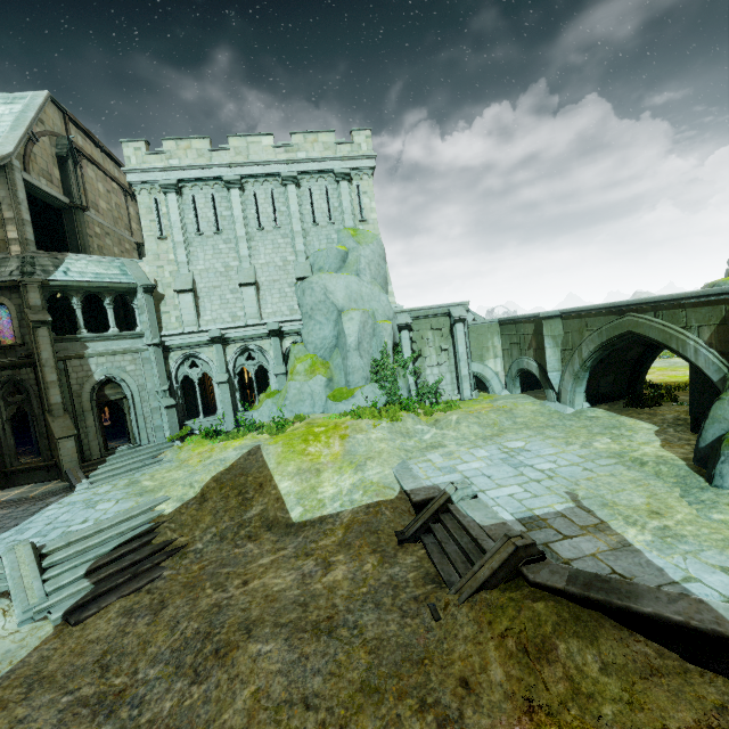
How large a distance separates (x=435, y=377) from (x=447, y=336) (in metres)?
2.66

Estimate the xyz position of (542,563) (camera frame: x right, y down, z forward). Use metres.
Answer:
(3.54, 3.94, 7.23)

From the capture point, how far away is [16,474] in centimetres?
1639

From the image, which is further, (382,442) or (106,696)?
(382,442)

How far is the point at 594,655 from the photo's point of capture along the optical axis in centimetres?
580

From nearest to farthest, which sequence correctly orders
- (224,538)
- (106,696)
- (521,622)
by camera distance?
(521,622) < (106,696) < (224,538)

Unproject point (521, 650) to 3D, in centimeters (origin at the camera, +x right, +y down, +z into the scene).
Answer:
(261, 478, 608)

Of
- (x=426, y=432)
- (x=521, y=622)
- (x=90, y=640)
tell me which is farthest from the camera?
(x=426, y=432)

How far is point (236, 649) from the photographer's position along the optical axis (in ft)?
23.9

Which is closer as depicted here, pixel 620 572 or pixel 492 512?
pixel 620 572

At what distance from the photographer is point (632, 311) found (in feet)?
45.4

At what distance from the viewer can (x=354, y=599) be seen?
8.20 meters

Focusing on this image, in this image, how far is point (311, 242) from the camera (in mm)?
21719

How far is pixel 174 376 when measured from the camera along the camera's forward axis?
20.9 m

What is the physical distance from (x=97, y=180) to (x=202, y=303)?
1330cm

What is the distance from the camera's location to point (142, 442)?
1947 cm

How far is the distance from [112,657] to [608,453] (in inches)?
579

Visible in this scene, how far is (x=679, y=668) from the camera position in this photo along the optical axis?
562 cm

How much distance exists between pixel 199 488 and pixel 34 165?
62.5ft

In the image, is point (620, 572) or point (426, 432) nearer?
point (620, 572)

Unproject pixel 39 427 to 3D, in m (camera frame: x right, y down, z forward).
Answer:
(-14.68, 2.85, 16.45)

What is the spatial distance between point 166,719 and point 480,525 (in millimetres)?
7161

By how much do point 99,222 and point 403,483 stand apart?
2552cm
